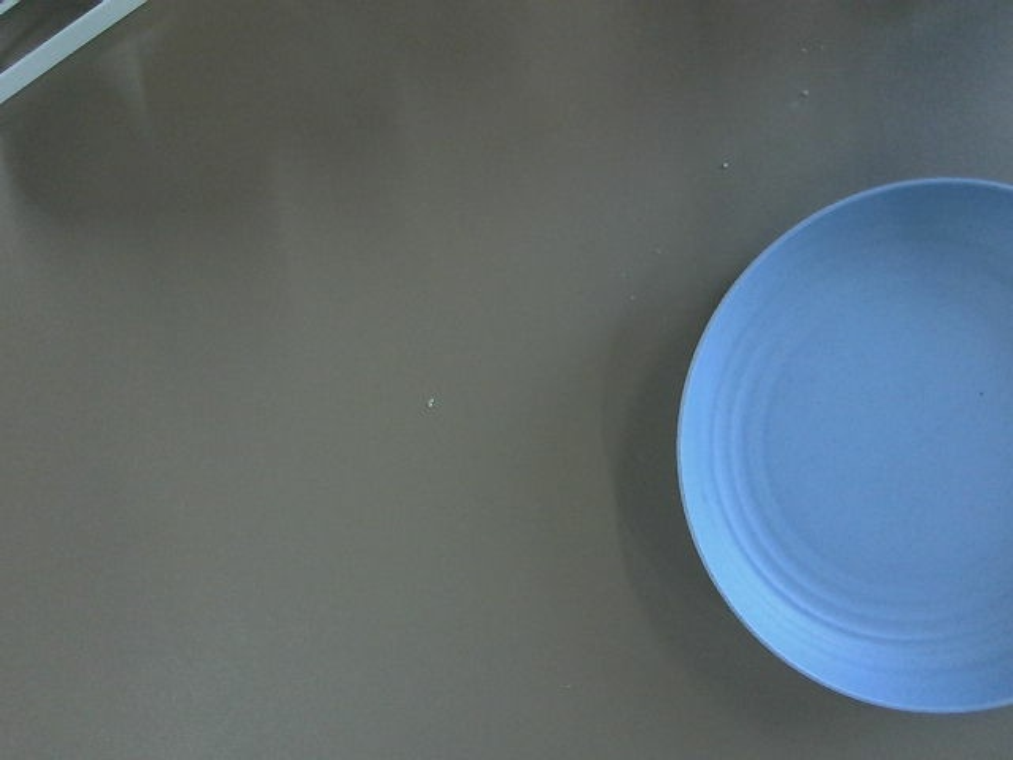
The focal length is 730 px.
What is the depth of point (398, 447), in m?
0.343
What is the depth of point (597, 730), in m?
0.344
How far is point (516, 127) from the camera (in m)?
0.338
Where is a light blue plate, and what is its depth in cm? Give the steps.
Position in the image: (846, 418)
Endpoints: (845, 200), (845, 692)
Size in the image = 692 - 200 = 492 px
True size ≈ 20.8 cm
Depth = focal length · true size / size in the image = 730 · 20.8 / 492 = 30.9 cm
